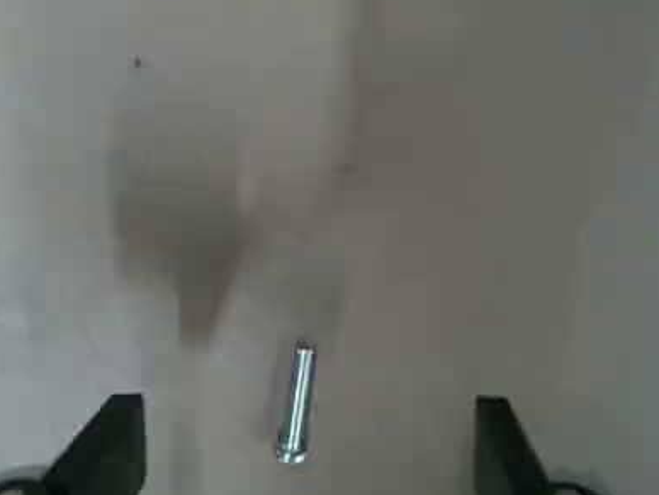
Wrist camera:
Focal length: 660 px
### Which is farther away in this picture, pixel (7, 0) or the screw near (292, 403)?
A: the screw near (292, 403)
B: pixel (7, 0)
A

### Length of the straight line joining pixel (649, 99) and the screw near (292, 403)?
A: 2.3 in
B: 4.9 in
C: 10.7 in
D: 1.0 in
B

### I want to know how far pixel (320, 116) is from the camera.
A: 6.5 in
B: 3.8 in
A

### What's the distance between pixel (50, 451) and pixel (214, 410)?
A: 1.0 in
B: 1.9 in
B

